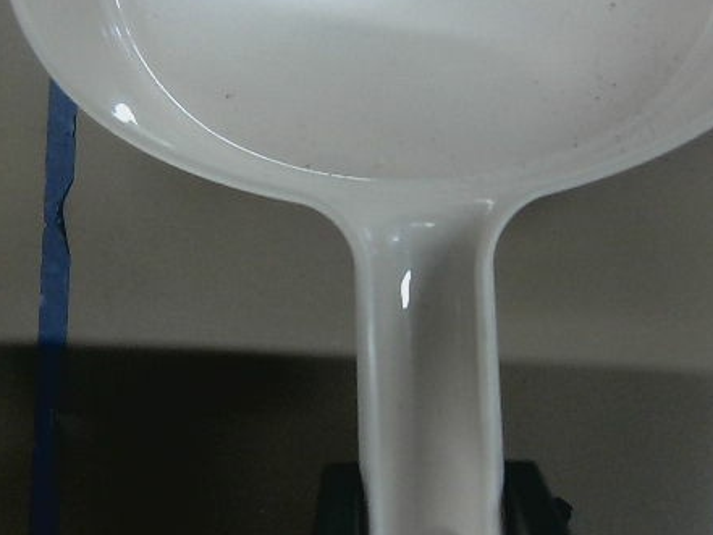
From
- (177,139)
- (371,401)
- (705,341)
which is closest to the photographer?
(371,401)

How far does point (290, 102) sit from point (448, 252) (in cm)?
8.0

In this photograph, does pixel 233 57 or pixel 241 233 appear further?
pixel 241 233

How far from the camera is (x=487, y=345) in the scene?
0.156m

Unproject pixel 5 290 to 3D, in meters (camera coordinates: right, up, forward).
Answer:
(-0.122, -0.008, 0.265)

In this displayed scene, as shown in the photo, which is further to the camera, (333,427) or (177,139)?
(333,427)

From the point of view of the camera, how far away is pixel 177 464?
0.866ft

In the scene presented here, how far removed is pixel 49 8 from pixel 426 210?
111 mm

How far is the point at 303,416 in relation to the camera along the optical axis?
0.854ft

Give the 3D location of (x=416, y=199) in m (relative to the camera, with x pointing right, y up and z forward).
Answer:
(0.014, 0.015, 0.169)

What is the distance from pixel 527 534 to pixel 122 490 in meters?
0.177

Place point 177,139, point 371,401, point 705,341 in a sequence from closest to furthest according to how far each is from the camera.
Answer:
point 371,401 < point 177,139 < point 705,341

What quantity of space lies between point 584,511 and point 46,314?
197 millimetres

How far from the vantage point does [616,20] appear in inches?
8.39

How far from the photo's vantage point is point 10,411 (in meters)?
0.267

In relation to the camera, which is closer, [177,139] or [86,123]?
[177,139]

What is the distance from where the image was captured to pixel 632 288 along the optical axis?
0.253 meters

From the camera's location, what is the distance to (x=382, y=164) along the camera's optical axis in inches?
8.54

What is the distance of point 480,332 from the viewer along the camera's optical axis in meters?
0.158

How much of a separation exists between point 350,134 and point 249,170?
3.5 centimetres

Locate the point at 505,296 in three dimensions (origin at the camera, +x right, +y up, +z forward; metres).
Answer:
(0.051, -0.010, 0.256)

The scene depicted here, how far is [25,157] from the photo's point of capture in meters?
0.263
